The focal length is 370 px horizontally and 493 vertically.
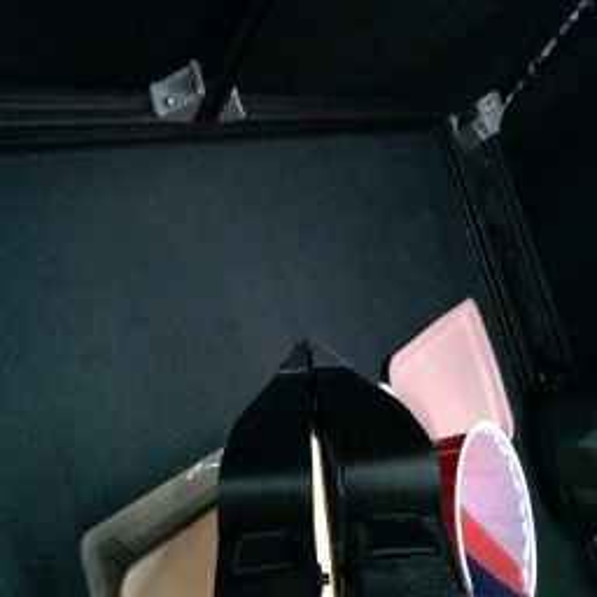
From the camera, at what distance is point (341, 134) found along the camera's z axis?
39.9cm

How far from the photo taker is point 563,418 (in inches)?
18.46

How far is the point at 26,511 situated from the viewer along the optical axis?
0.598ft

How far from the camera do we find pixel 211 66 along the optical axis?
0.887ft

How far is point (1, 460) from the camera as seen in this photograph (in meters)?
0.18
